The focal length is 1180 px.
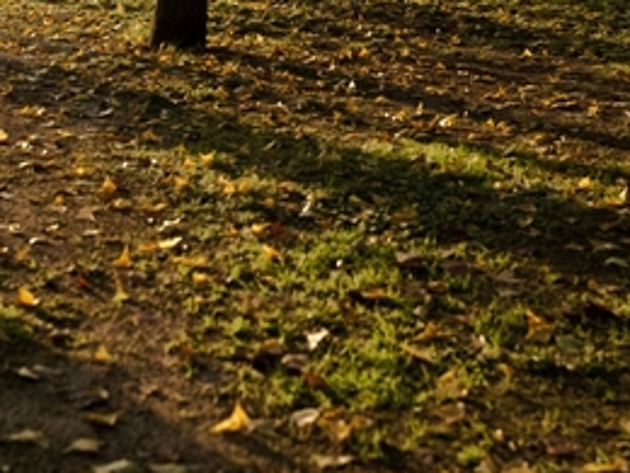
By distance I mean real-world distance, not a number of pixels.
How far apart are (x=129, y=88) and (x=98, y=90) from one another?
0.86 ft

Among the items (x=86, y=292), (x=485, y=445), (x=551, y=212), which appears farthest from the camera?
(x=551, y=212)

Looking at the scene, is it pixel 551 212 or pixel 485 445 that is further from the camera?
pixel 551 212

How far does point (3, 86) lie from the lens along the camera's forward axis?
951 centimetres

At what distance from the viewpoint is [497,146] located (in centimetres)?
821

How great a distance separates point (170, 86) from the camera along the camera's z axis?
9703 mm

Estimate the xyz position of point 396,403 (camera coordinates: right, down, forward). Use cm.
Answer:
(31, 64, 463)

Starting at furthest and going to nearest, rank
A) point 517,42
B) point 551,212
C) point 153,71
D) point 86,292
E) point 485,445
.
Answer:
1. point 517,42
2. point 153,71
3. point 551,212
4. point 86,292
5. point 485,445

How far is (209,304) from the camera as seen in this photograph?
18.0ft

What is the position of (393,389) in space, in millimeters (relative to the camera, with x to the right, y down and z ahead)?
(309, 598, 4738)

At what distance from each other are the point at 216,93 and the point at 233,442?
18.3 feet

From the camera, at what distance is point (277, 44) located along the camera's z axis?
11.6 meters

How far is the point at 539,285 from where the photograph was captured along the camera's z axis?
5892mm

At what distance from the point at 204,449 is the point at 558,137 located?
5021 mm

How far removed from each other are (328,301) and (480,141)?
3145 millimetres

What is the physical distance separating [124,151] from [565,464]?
436 cm

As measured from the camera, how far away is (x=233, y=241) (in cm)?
629

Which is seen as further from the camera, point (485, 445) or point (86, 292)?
point (86, 292)

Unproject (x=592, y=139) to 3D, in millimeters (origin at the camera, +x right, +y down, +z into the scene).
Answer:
(1981, -697, 8487)

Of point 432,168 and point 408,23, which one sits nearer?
point 432,168

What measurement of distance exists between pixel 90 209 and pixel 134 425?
2542mm

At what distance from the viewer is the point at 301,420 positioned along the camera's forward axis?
4.43 metres

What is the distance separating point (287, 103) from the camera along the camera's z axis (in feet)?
30.5
